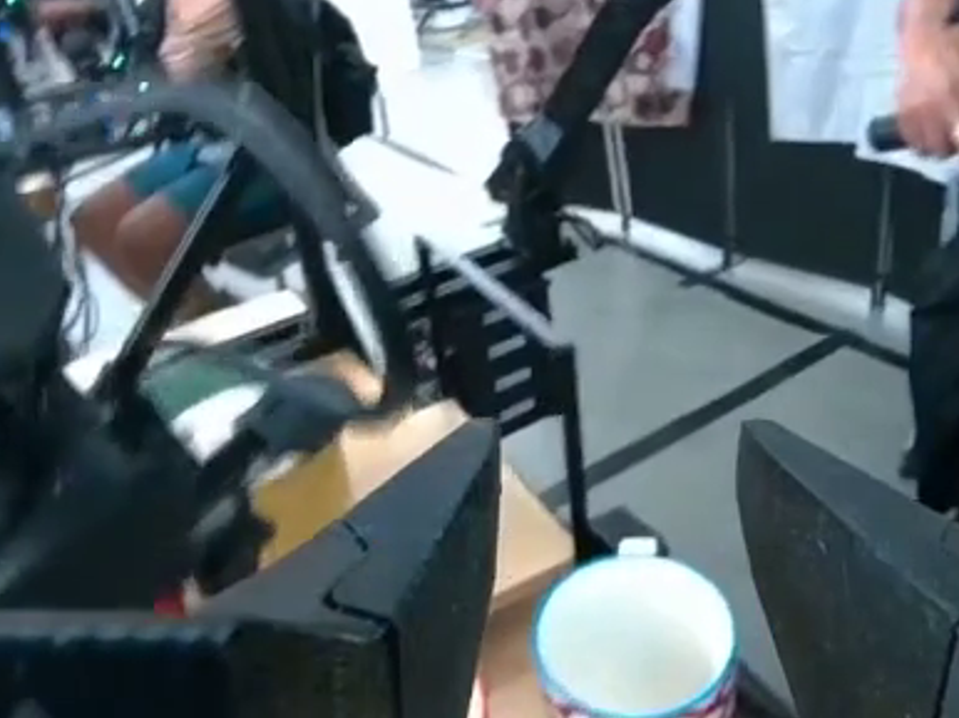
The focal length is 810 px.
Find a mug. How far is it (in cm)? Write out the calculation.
Position in the image: (632, 637)
Edges: (532, 648), (734, 648)
Apparent size = 734 - 532 = 202 px
Real size ≈ 8.2 cm
Distance from the camera = focal length · real size / apparent size = 810 · 8.2 / 202 = 32.9 cm
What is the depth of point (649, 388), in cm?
225.0
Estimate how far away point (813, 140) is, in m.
2.417
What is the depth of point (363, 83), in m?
2.393
